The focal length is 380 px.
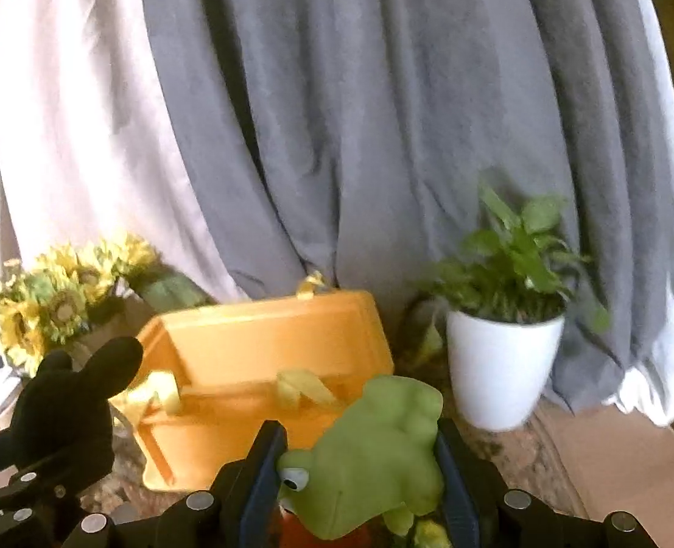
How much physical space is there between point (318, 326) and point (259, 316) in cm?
7.6

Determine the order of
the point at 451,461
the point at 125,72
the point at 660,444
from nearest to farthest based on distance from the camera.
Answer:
1. the point at 451,461
2. the point at 660,444
3. the point at 125,72

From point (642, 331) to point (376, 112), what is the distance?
41.6 cm

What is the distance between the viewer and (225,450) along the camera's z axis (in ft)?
1.106

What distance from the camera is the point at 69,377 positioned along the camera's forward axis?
0.134m

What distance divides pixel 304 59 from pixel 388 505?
50.3 centimetres

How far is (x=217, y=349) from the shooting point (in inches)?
18.82

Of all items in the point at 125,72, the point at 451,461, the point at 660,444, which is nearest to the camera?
the point at 451,461

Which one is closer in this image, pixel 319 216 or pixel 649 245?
pixel 649 245

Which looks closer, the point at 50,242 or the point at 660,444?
the point at 660,444

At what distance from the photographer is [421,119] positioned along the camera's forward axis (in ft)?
1.594

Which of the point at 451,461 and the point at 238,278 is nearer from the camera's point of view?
the point at 451,461

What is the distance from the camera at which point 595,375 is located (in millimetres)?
380

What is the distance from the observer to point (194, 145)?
1.547 ft

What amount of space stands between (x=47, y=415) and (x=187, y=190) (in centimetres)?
51.2

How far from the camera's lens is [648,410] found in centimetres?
35.7

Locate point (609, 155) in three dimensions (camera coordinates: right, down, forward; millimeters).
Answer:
(272, -134, 297)

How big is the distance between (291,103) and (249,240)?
198 mm

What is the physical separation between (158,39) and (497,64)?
0.474 metres

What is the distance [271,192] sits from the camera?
0.494 m

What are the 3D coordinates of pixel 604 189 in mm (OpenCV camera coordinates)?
(279, -101, 318)

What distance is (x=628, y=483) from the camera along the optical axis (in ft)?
0.893

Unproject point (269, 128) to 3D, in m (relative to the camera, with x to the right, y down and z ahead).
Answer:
(-0.087, -0.188, 0.453)
